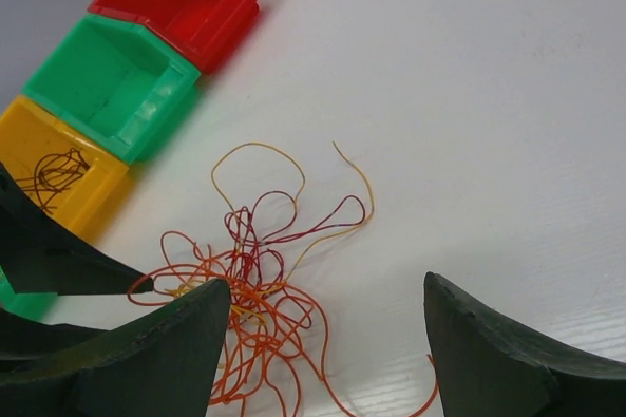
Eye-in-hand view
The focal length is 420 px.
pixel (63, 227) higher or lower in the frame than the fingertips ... higher
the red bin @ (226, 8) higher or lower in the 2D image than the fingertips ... higher
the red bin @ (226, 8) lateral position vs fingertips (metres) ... left 0.11
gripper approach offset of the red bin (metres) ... 0.38
